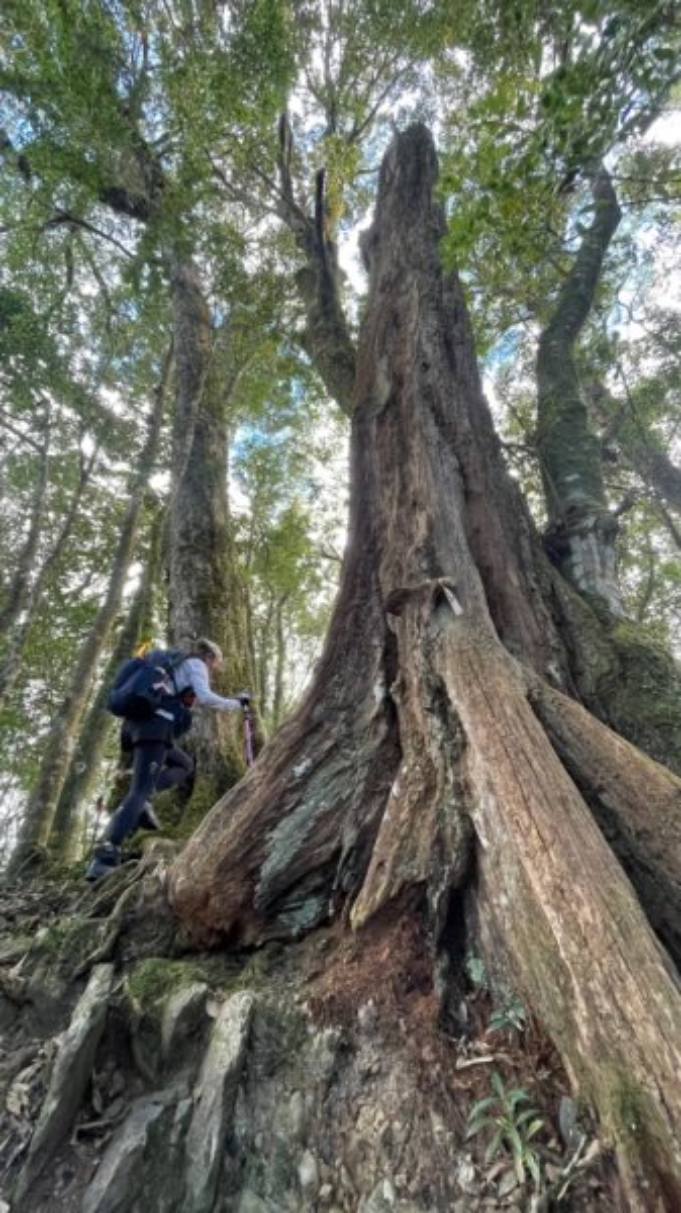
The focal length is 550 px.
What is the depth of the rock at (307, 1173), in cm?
176.0
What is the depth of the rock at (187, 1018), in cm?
221.3
